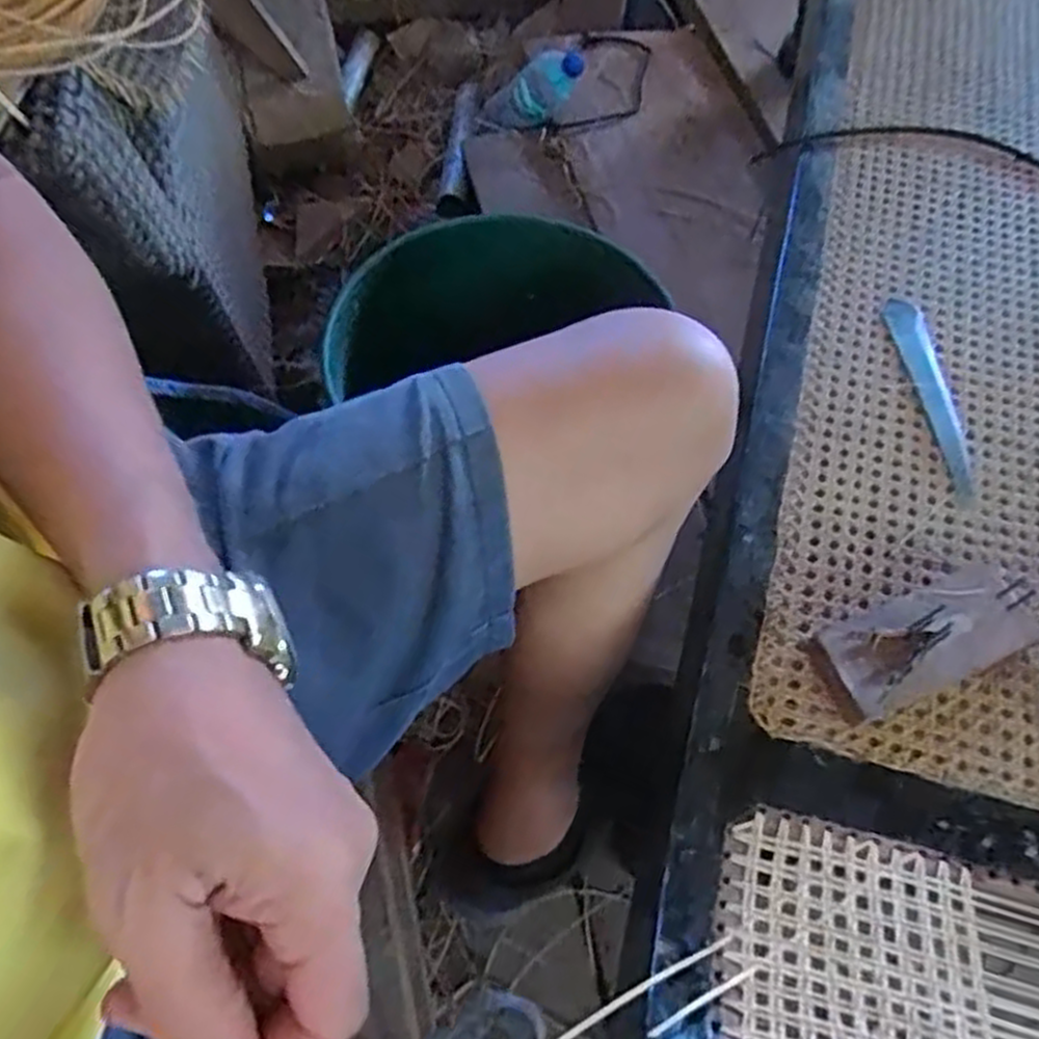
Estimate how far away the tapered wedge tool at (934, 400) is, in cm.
60.0
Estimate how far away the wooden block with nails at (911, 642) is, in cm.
49.1
